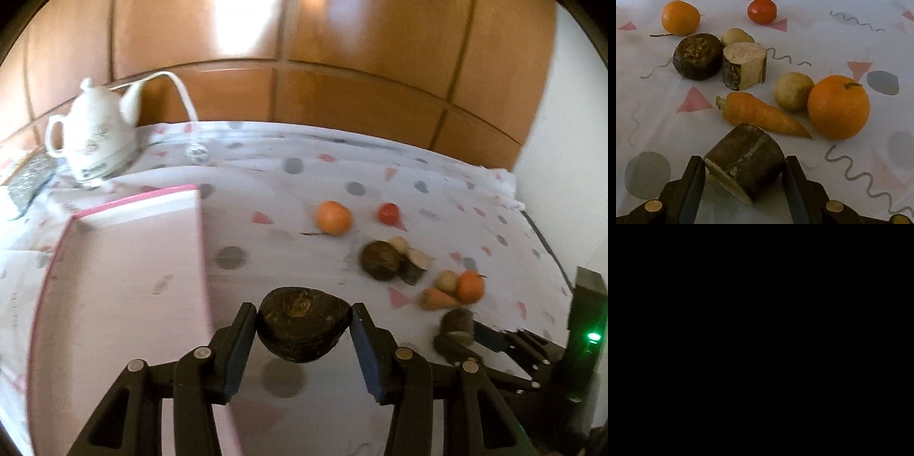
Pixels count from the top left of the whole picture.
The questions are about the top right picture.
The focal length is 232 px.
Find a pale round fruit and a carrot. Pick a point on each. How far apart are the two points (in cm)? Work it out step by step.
Pale round fruit: at (793, 91), depth ≈ 14.4 cm
Carrot: at (761, 114), depth ≈ 14.1 cm
Gap in the image plane ≈ 2.5 cm
Depth gap = 14.4 - 14.1 = 0.3 cm
Distance = sqrt(gap in the image plane^2 + depth gap^2) = sqrt(2.5^2 + 0.3^2) = 2.5 cm
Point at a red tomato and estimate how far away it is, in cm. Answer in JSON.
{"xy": [762, 10], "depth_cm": 22.2}
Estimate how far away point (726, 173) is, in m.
0.097
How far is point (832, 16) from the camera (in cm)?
23.7
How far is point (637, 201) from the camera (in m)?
0.116
